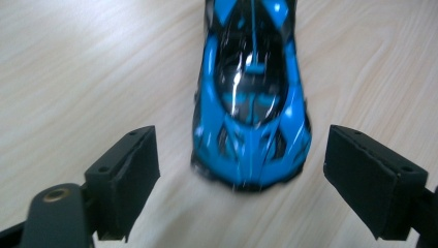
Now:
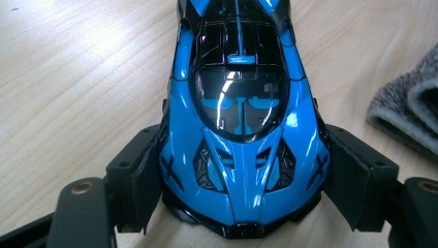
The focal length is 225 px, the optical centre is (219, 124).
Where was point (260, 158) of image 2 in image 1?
[263, 140]
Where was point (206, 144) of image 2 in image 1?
[225, 127]
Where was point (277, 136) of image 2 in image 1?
[275, 125]
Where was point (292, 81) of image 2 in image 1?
[290, 84]
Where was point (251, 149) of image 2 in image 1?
[257, 132]
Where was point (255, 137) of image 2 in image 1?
[260, 125]
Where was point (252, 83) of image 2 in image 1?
[261, 85]
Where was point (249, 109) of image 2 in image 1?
[257, 104]
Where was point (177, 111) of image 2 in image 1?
[205, 101]
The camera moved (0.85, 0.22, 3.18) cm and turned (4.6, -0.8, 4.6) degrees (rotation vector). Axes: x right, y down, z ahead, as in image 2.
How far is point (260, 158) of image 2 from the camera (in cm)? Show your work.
Same point in image 1: (263, 140)
Lens distortion: small
With the camera's turn undone = (263, 140) rotated by (-4.6, 0.8, -4.6) degrees = (269, 155)
Disparity in x = 269 - 260 = 9 px, too small to triangulate
Depth by eye ~ 7.5 cm
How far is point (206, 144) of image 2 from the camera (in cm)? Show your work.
Same point in image 1: (225, 127)
Lens distortion: small
With the camera's turn undone = (225, 127) rotated by (-4.6, 0.8, -4.6) degrees = (229, 144)
Disparity in x = 229 - 206 = 23 px
Pixels from centre = 229 - 219 = 10 px
Depth = (focal length * move right - pixels from centre * move ahead) / disparity = (225 * 0.85 - 10 * 3.18) / 23 = (191.25 - 31.8) / 23 = 159.45 / 23 = 6.9 cm
